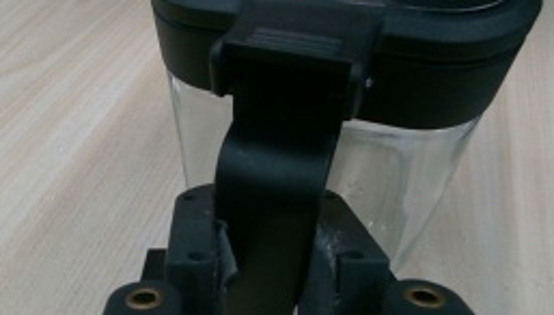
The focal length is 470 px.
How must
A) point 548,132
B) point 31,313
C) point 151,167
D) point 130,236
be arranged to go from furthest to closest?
point 548,132 → point 151,167 → point 130,236 → point 31,313

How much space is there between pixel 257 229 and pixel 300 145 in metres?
0.017

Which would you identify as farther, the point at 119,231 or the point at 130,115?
the point at 130,115

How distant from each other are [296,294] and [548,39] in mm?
215

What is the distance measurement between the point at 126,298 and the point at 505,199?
0.149m

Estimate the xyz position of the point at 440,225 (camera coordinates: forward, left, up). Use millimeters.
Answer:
(165, -55, -23)

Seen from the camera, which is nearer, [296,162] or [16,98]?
[296,162]

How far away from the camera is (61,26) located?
0.797ft

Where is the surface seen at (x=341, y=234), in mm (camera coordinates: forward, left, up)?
(83, -11, -13)

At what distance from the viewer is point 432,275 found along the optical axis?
152 mm

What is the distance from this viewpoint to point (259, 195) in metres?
0.080

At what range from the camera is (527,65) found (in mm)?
229

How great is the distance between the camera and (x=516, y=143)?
19.4 centimetres

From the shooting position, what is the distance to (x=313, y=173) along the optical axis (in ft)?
0.261

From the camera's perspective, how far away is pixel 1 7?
0.257m

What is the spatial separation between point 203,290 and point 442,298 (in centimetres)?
3.6

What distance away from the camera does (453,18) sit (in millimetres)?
85

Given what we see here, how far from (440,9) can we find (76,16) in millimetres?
222

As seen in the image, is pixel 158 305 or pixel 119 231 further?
pixel 119 231

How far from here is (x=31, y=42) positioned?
23.3 centimetres

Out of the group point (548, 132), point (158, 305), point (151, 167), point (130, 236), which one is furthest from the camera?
point (548, 132)

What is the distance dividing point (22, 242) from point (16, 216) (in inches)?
0.49

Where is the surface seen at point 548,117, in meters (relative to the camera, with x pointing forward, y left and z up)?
(0.205, -0.109, 0.016)
